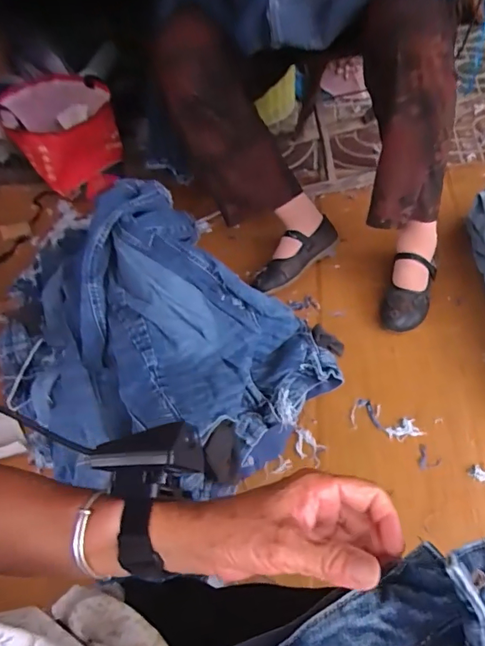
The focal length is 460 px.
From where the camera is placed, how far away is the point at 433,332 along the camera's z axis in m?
0.850

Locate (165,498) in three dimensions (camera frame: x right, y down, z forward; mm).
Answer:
(-48, 111, 278)

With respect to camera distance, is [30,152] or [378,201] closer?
[378,201]

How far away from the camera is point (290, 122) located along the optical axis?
1.684m

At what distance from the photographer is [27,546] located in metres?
0.298

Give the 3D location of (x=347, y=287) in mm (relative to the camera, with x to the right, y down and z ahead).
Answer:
(230, -72, 989)

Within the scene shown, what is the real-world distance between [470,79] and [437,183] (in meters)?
1.108

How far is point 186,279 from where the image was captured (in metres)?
0.822

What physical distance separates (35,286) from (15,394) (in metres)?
0.313

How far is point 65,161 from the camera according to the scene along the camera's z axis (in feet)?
4.779

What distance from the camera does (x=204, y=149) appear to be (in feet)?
3.396

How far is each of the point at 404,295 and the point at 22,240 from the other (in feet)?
3.393

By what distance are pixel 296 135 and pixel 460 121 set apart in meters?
0.491

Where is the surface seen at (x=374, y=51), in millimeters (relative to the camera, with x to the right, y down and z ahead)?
(224, -445, 809)

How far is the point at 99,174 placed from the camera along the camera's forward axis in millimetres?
1493

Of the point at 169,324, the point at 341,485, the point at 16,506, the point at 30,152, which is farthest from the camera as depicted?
the point at 30,152

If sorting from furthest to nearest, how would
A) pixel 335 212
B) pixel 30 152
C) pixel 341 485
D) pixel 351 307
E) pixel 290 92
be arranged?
pixel 290 92
pixel 30 152
pixel 335 212
pixel 351 307
pixel 341 485

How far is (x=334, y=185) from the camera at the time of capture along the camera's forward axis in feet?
4.102

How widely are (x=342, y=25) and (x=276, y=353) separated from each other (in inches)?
20.89

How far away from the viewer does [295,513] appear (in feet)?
0.824

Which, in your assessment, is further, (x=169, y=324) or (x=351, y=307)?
(x=351, y=307)

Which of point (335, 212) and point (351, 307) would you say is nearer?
point (351, 307)
